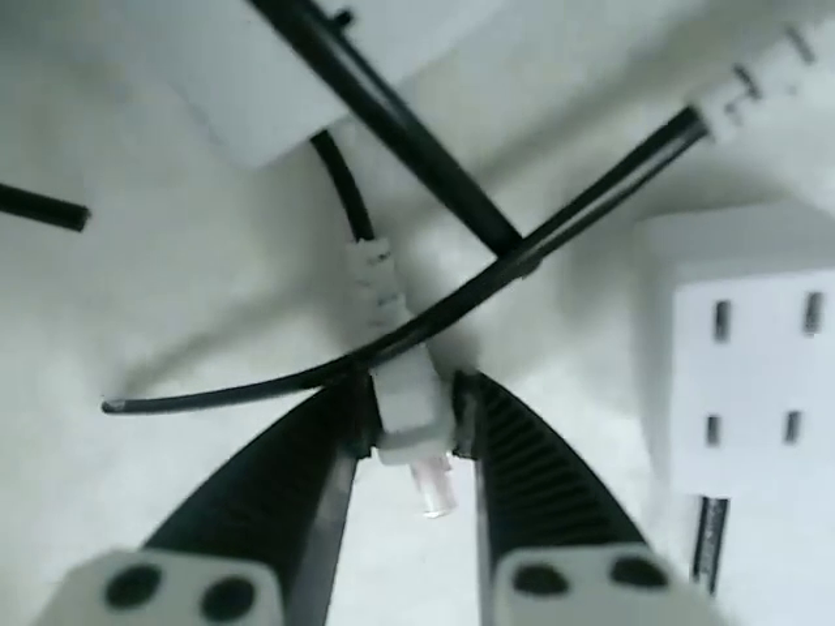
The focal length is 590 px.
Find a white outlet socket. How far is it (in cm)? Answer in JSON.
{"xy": [737, 299], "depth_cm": 8.8}
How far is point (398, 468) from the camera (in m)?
0.137
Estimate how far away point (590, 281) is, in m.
0.108
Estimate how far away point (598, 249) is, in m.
0.104
